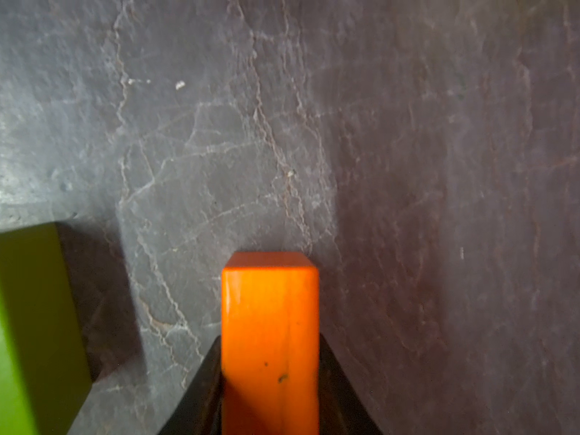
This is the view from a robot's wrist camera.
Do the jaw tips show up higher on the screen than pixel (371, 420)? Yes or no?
Yes.

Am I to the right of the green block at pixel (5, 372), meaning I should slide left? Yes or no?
Yes

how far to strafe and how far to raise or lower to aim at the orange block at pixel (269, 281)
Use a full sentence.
Centering the claw on the orange block at pixel (269, 281) means moving it 0.1 cm to the right and 3.8 cm up.

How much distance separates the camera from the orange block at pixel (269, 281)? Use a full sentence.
The range from the camera to the orange block at pixel (269, 281) is 7.3 cm.

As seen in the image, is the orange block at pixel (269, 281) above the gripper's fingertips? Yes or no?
Yes.

